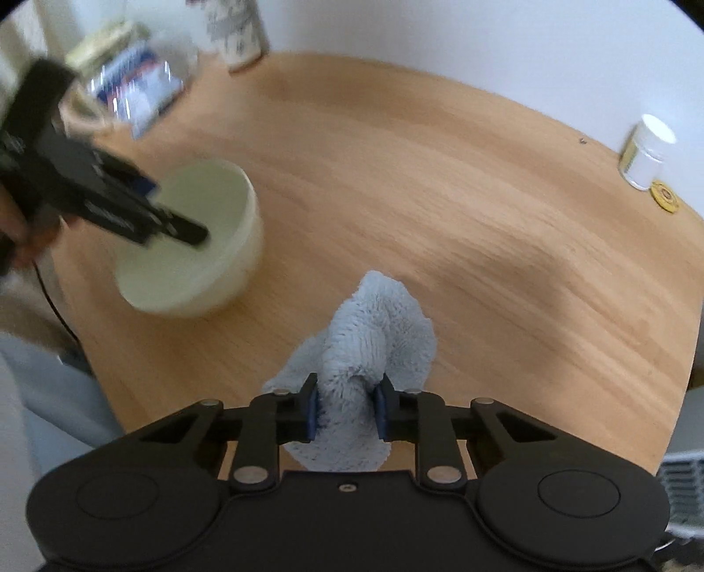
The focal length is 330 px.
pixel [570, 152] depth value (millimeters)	229
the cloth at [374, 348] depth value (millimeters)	119
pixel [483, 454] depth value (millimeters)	75
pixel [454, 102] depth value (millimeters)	274
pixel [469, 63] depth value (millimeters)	271
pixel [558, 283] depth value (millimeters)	192
